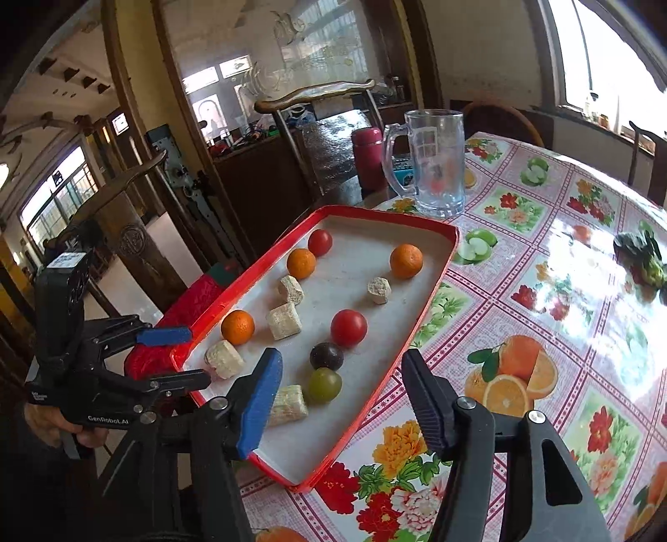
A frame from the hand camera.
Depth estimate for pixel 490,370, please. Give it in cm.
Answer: 17.6 cm
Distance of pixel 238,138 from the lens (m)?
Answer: 1.066 m
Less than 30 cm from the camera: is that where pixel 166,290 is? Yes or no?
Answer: no
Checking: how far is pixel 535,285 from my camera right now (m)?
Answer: 0.220 m
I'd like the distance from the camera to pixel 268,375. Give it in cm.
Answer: 9.8 cm
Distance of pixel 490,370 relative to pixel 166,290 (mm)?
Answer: 807 mm
